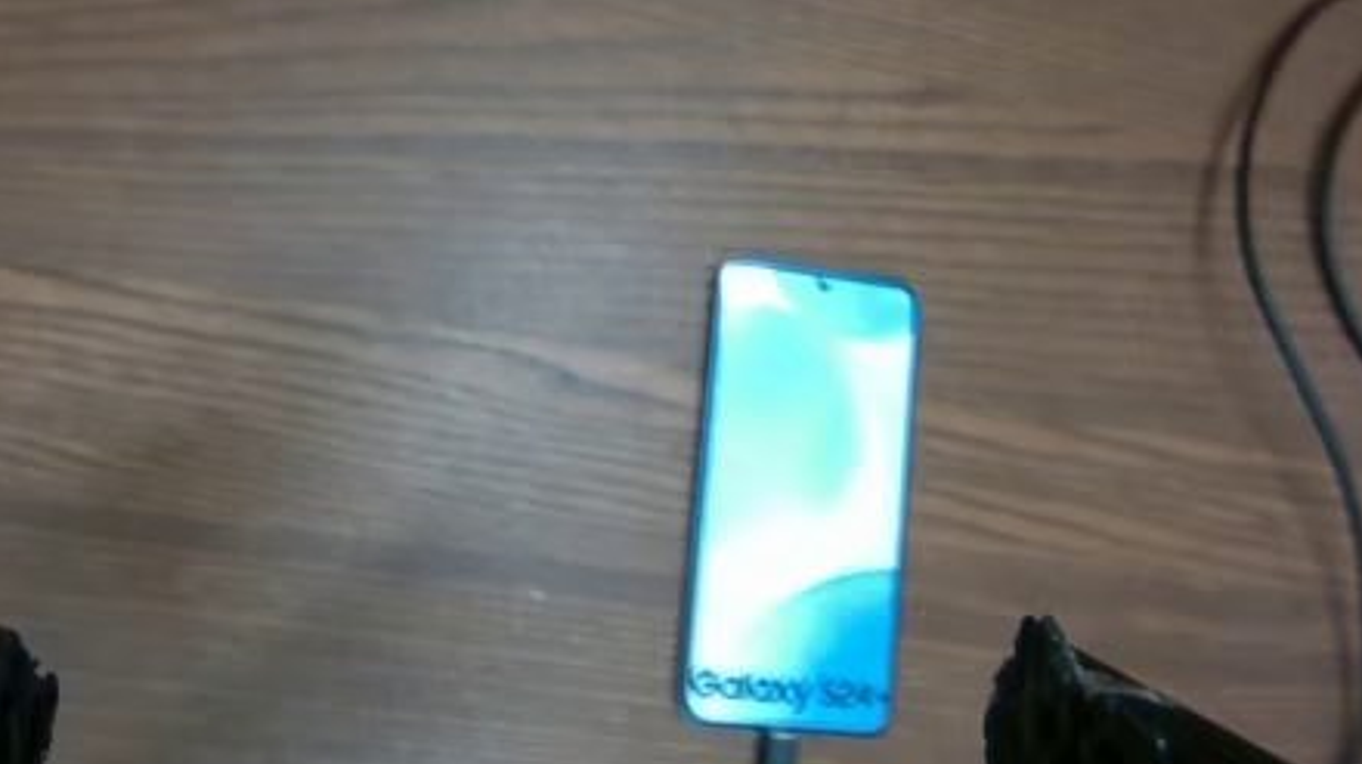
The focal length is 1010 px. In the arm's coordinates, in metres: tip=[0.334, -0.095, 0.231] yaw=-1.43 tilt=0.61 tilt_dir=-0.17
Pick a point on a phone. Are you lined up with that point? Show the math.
Phone: at (809, 422)
Spot straight below the gripper: (375, 521)
Error right in the image ≈ 0.147 m
Error up in the image ≈ 0.034 m
Image right, in the arm's axes = (cos(yaw), sin(yaw)) = (cos(-1.43), sin(-1.43)) = (0.140, -0.990)
Image up, in the arm's axes = (-sin(yaw), cos(yaw)) = (0.990, 0.140)
Move = error right × image right + error up × image up = 0.147 × (0.140, -0.990) + 0.034 × (0.990, 0.140) = (0.054, -0.141) m
Target = tip + move = (0.334, -0.095) + (0.054, -0.141) = (0.388, -0.236) m
Length of the move = √(0.054² + (-0.141)²) = 0.151 m
Lined up (within 0.02 m)? 0.151 ≥ 0.02, so no
